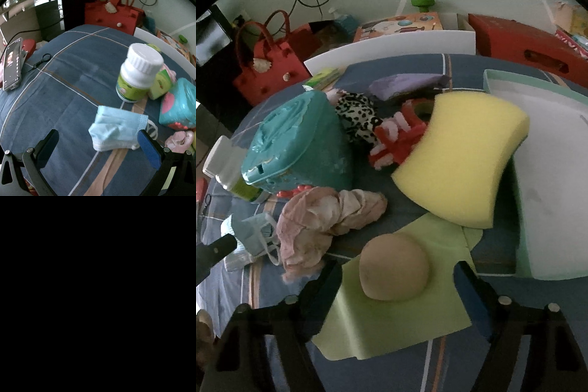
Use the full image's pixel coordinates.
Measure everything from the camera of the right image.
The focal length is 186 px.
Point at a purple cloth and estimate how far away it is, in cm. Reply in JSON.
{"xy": [408, 86], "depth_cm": 15.8}
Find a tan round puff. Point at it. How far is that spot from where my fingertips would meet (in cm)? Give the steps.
Where the fingertips would meet: at (397, 263), depth ~ 12.9 cm
Tan round puff: at (394, 267), depth ~ 12.0 cm
Ahead = object depth - fingertip depth = 12.0 - 12.9 = -0.9 cm
Right of the fingertips ~ -0.2 cm
Down from the fingertips ~ 0.0 cm
Distance = sqrt(ahead**2 + right**2 + down**2) = sqrt((-0.9)**2 + (-0.2)**2 + 0.0**2) = 0.9 cm
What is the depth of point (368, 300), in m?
0.13
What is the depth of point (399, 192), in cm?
16.0
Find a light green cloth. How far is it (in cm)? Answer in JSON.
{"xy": [393, 316], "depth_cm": 12.3}
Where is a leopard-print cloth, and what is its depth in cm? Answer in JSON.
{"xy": [357, 116], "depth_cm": 14.5}
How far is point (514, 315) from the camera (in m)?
0.06
